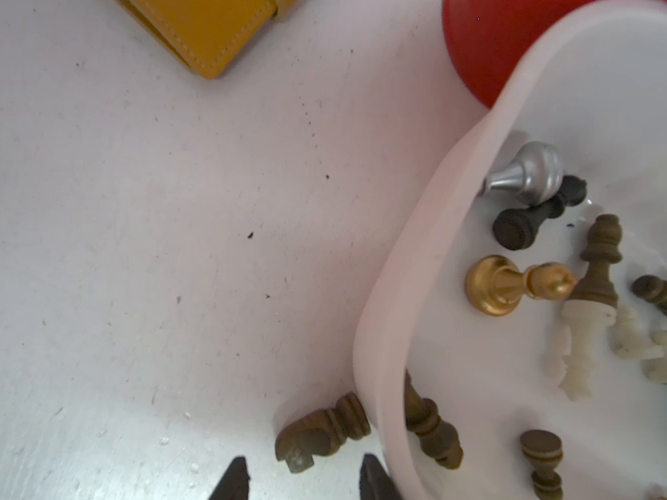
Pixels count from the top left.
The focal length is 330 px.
Input: If the yellow wallet at x=202, y=19 were mistakenly moved to exactly where the small white pawn at x=633, y=344 is, would it shift to the right or left?
Output: right
Input: Once the picture is given a quarter turn to the left, is the small white pawn at x=633, y=344 positioned higher or lower than the yellow wallet at x=202, y=19?
Output: higher
Input: Turning the photo upside down by flipping it top to bottom, on which side would the red cup at x=498, y=19 appear, left or right?
Output: right
